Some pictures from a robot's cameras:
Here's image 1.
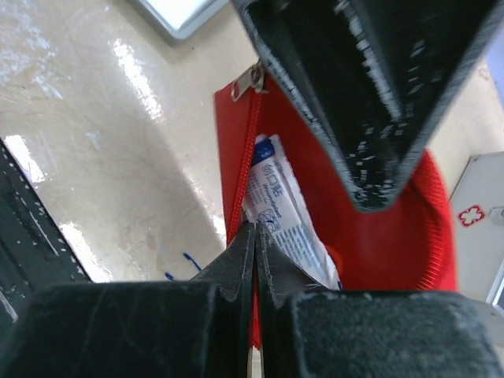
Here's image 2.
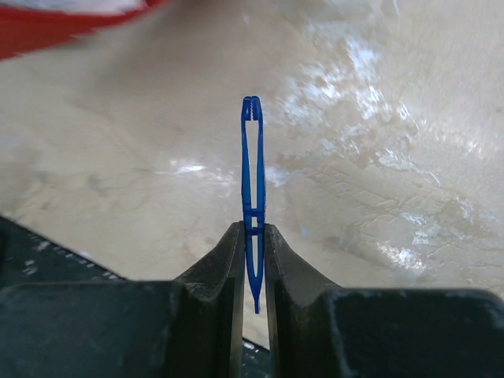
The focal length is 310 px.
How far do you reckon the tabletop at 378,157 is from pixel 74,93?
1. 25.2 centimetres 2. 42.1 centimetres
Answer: 1. 25.2 centimetres
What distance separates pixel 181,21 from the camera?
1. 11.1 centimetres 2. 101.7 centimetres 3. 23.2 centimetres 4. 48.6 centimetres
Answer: 3. 23.2 centimetres
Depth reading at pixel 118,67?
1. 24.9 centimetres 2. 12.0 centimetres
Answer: 1. 24.9 centimetres
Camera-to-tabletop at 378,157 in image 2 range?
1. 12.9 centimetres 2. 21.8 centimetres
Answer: 2. 21.8 centimetres
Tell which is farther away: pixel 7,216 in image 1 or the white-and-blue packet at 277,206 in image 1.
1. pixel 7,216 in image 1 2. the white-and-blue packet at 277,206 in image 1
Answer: 1. pixel 7,216 in image 1
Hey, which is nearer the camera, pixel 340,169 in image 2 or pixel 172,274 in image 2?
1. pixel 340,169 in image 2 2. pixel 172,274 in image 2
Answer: 1. pixel 340,169 in image 2
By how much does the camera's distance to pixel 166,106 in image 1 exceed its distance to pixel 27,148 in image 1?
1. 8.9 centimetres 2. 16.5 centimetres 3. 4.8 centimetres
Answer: 3. 4.8 centimetres
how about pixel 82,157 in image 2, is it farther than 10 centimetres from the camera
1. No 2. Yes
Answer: 2. Yes
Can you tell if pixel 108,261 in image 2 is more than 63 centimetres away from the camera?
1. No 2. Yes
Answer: 1. No
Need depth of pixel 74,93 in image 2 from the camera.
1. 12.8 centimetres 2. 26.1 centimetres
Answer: 2. 26.1 centimetres
